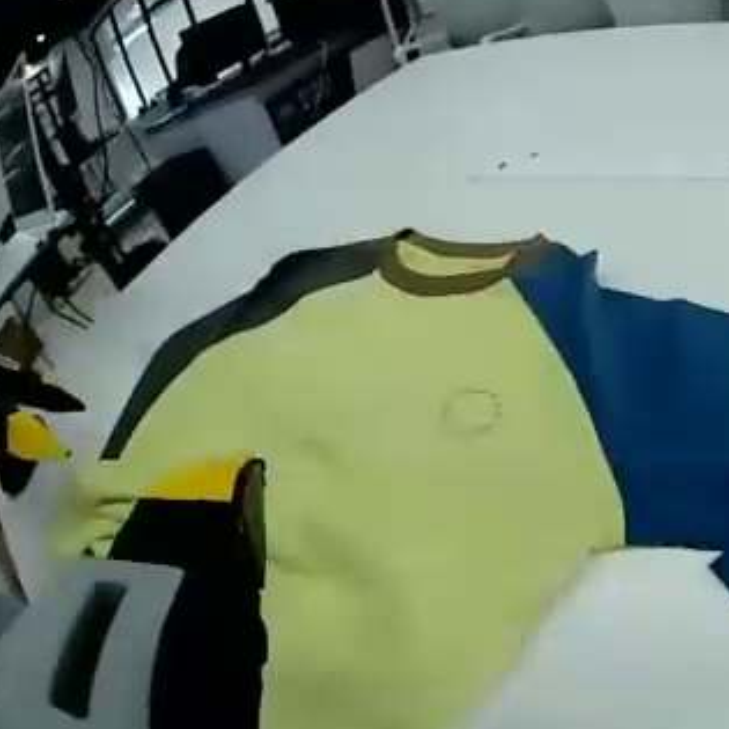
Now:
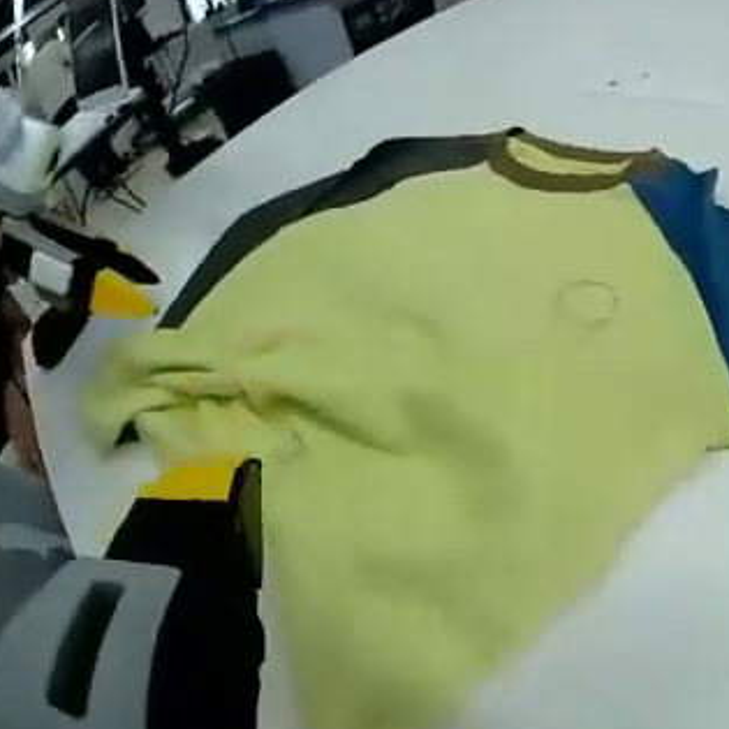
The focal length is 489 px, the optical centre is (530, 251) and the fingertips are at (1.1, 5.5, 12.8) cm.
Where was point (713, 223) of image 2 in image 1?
[593, 310]
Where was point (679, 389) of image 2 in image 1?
[560, 493]
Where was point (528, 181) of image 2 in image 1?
[415, 287]
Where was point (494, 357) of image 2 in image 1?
[385, 476]
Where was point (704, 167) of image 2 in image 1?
[585, 250]
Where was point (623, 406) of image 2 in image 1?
[507, 515]
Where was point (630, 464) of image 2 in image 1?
[517, 573]
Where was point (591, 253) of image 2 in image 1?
[474, 357]
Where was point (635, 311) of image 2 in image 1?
[516, 414]
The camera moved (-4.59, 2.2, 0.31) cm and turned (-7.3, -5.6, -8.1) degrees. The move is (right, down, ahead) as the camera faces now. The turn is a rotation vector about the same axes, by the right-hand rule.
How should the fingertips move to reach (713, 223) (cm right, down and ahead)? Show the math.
In image 1: (593, 310)
Lens distortion: too large to triangulate
Depth by eye ≈ 26.7 cm
Right of the camera ≈ 10.5 cm
Down from the camera ≈ -1.6 cm
From the fingertips = (right, down, depth) - fingertips = (10.5, -1.6, 26.7) - (1.1, 5.5, 12.8) = (9.4, -7.1, 13.9) cm
Between the fingers? no
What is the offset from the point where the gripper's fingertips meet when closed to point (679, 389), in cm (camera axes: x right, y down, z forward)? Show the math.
In image 1: (560, 493)
Lens distortion: too large to triangulate
Depth by eye ≈ 20.1 cm
Right of the camera ≈ 6.5 cm
Down from the camera ≈ 6.1 cm
From the fingertips = (right, down, depth) - fingertips = (6.5, 6.1, 20.1) - (1.1, 5.5, 12.8) = (5.4, 0.6, 7.3) cm
Between the fingers? no
